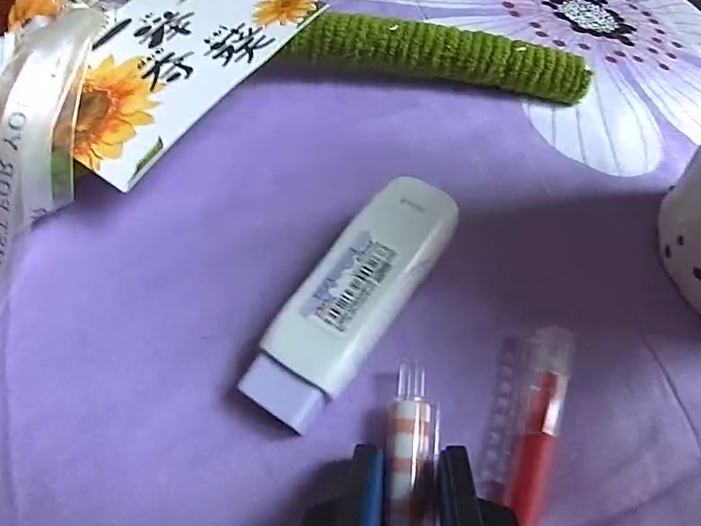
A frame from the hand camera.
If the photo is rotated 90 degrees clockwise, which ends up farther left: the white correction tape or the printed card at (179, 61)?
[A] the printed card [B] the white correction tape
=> B
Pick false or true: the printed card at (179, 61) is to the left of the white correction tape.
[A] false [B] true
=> B
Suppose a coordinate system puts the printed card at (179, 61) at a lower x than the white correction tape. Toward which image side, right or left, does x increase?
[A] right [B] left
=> A
